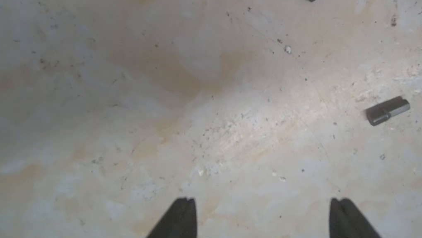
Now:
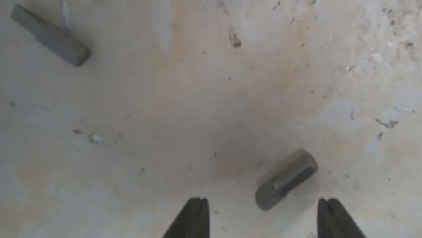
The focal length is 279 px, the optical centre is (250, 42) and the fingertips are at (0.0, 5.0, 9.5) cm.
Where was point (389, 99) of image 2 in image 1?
out of view
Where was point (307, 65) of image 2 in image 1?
[421, 49]
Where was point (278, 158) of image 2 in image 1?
[386, 98]
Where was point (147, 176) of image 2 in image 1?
[306, 85]
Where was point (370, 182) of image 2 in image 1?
out of view
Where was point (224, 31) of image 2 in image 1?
[390, 15]
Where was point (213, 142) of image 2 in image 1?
[355, 76]
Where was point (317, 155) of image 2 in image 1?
[409, 102]
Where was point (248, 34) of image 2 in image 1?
[401, 21]
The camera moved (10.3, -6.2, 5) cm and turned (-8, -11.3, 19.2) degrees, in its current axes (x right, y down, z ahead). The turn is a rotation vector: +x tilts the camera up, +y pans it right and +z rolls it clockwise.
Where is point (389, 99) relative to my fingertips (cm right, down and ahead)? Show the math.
Same point in image 1: out of view, so can't triangulate
Depth by eye: about 8.9 cm
Right of the camera = (x - centre x) * depth / focal length = (389 - 250) * 8.9 / 279 = 4.4 cm
Down from the camera = (y - centre y) * depth / focal length = (99 - 42) * 8.9 / 279 = 1.8 cm
From the fingertips = (right, down, depth) - fingertips = (4.4, 1.8, 8.9) - (0.0, 5.0, 9.5) = (4.4, -3.2, -0.6) cm
Would the fingertips close on that exact spot? no
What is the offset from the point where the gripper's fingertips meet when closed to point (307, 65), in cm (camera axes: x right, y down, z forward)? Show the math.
Same point in image 1: (421, 49)
Lens distortion: small
Corrected for the turn = (421, 49) rotated by (8, 11.3, -19.2) degrees = (497, -69)
Parallax in x = 497 - 307 = 190 px
Pixels from centre = 497 - 250 = 247 px
Depth = (focal length * move right - pixels from centre * move ahead) / parallax = (279 * 10.3 - 247 * 5) / 190 = (2873.7 - 1235) / 190 = 1638.7 / 190 = 8.6 cm
Right of the camera = (x - centre x) * depth / focal length = (307 - 250) * 8.6 / 279 = 1.8 cm
Down from the camera = (y - centre y) * depth / focal length = (65 - 42) * 8.6 / 279 = 0.7 cm
From the fingertips = (right, down, depth) - fingertips = (1.8, 0.7, 8.6) - (0.0, 5.0, 9.5) = (1.8, -4.3, -0.9) cm
Would the fingertips close on that exact spot? no
